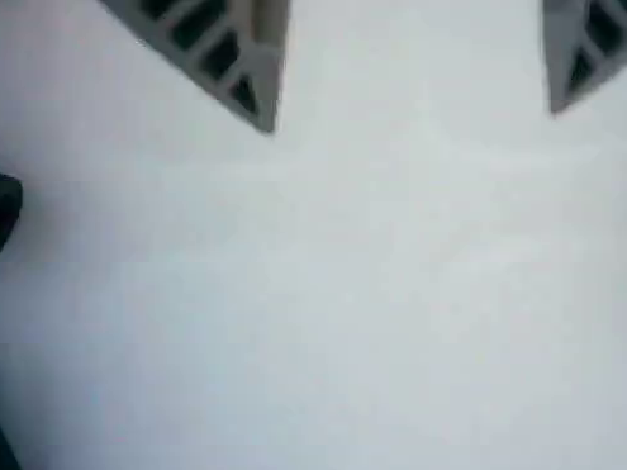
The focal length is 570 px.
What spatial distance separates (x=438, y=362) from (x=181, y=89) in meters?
0.152

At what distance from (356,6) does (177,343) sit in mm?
155

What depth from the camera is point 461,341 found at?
23.1 centimetres

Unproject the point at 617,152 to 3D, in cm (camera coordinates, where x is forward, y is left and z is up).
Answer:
(23.4, -12.6, 3.4)

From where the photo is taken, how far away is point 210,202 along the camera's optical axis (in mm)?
234

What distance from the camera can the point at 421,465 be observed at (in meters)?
0.230

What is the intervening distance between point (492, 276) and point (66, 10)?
204 mm

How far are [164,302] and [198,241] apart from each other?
27 mm

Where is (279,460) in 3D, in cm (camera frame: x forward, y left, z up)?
(23.0, 1.3, -8.8)

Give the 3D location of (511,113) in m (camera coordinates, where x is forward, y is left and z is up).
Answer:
(0.235, -0.082, 0.050)

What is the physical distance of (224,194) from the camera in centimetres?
23.4

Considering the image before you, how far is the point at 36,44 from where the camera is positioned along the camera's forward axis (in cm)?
23.6

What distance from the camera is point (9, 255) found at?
23.3cm

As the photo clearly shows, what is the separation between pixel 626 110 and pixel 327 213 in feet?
0.432

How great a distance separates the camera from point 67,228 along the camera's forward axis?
0.234 m

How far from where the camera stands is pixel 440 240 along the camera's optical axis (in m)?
0.233

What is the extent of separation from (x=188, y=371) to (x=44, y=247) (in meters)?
0.075

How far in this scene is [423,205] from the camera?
9.20 inches
